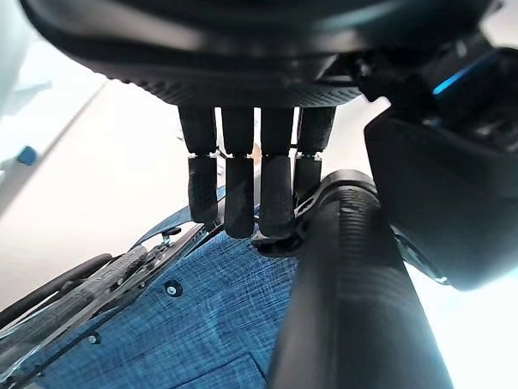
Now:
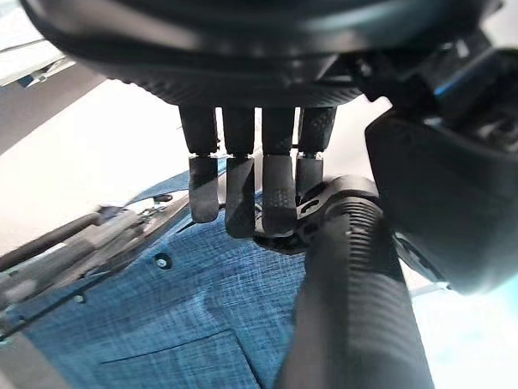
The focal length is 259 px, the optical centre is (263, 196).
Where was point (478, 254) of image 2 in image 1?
on the gripper
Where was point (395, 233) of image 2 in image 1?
on the gripper
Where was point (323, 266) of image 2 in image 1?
on the gripper
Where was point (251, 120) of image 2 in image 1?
on the gripper
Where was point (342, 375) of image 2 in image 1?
on the gripper
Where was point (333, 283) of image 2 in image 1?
on the gripper
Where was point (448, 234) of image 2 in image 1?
on the gripper
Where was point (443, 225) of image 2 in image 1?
on the gripper
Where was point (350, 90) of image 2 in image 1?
on the gripper
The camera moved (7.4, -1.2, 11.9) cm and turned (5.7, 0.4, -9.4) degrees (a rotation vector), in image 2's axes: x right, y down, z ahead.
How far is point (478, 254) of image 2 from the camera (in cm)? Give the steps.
Match in image 1: it moves with the camera, so can't triangulate
Depth by eye: about 6.1 cm
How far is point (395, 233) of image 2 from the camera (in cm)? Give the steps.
Match in image 1: it moves with the camera, so can't triangulate
Depth by eye: about 7.9 cm
